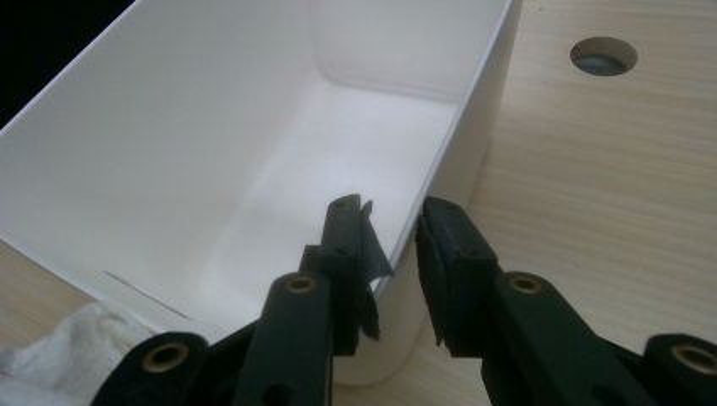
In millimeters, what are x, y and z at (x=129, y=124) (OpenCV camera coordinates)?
(-131, -45, 209)

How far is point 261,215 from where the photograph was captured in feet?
0.91

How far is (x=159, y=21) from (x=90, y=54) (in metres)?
0.04

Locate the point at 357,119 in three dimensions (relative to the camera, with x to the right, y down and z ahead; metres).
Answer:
(0.000, -0.070, 0.309)

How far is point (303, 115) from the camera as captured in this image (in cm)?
32.0

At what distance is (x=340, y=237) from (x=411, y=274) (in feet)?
0.16

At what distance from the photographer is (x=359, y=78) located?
1.060 feet

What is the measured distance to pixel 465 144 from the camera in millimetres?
163

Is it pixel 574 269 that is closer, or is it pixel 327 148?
pixel 574 269

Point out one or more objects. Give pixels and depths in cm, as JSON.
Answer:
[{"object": "bin", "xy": [169, 170], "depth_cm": 23.7}]

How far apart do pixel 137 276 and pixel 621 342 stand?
0.925 ft

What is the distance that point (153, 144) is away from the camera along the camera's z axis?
224 millimetres

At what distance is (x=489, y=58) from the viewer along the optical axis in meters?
0.15

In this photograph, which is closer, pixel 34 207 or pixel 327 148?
pixel 34 207

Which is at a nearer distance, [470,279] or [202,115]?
[470,279]

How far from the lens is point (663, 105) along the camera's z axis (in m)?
0.27

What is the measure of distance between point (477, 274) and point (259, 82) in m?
0.26

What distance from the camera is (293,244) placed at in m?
0.26
